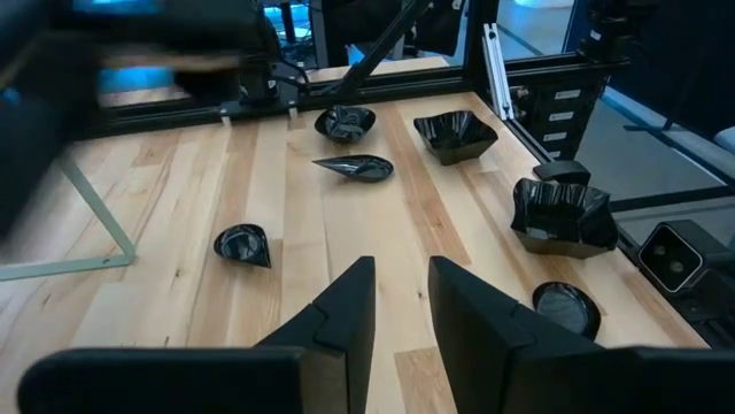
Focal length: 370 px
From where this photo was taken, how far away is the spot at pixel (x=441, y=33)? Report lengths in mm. about 2192mm
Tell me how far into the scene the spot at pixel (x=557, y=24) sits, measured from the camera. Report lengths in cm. about 359.6cm
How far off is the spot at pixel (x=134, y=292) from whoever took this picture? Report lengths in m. about 0.345m
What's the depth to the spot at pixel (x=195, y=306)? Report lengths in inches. about 12.9in
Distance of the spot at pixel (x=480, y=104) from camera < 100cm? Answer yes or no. yes
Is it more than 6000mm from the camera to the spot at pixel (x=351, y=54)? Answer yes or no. no
